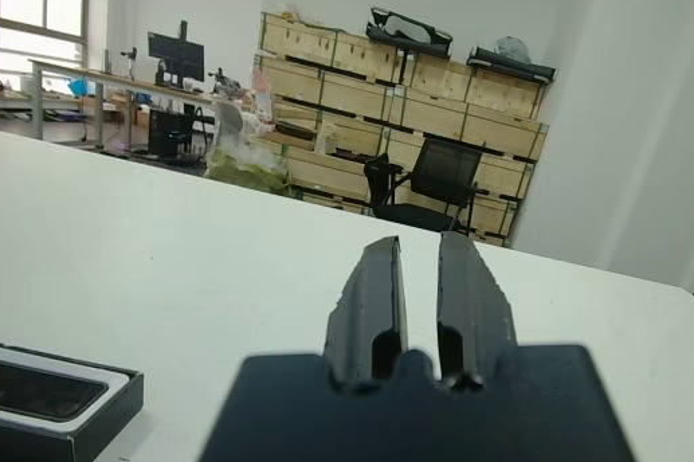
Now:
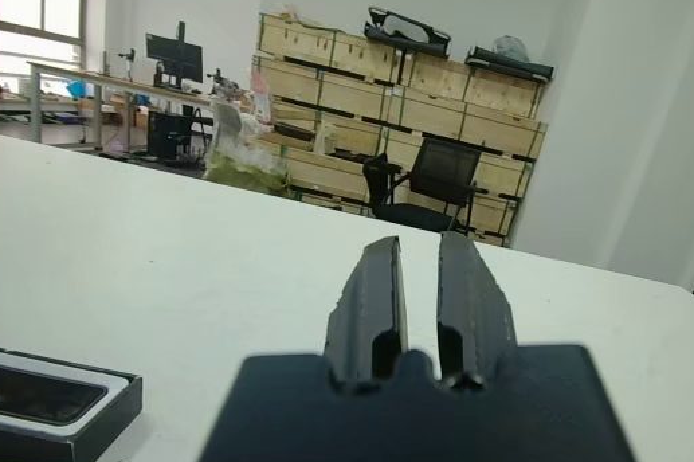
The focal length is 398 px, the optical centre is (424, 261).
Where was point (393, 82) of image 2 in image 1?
[395, 82]
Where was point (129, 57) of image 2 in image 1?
[131, 55]
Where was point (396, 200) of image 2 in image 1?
[397, 200]
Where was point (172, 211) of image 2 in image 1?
[173, 209]
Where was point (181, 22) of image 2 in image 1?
[184, 20]
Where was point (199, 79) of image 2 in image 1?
[200, 78]
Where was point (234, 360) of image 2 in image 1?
[234, 359]
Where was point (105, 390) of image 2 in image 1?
[105, 386]
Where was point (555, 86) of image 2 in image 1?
[556, 87]
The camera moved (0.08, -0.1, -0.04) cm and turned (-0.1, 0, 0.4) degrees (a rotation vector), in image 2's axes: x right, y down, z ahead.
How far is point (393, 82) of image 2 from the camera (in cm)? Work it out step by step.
Same point in image 1: (395, 82)
Lens distortion: small
Corrected for the turn = (395, 82) rotated by (0.1, 0, -0.4) degrees = (394, 81)
Disparity in x = 394 - 393 = 1 px, too small to triangulate
Depth by eye ≈ 283.6 cm
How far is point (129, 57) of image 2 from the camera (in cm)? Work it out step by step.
Same point in image 1: (131, 55)
Lens distortion: small
Corrected for the turn = (131, 55) rotated by (0.1, 0, -0.4) degrees = (129, 56)
Disparity in y = 56 - 57 = -1 px, too small to triangulate
Depth by eye ≈ 332.3 cm
